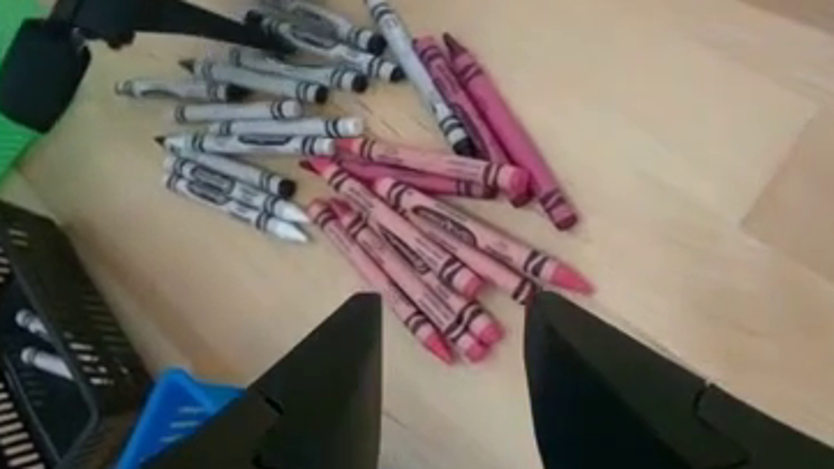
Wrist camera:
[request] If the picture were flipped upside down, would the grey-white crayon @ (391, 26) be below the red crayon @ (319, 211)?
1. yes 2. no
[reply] 1. yes
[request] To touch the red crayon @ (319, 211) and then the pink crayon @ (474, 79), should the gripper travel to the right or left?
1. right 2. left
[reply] 1. right
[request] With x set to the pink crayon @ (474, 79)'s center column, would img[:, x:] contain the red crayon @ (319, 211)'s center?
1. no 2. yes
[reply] 1. no
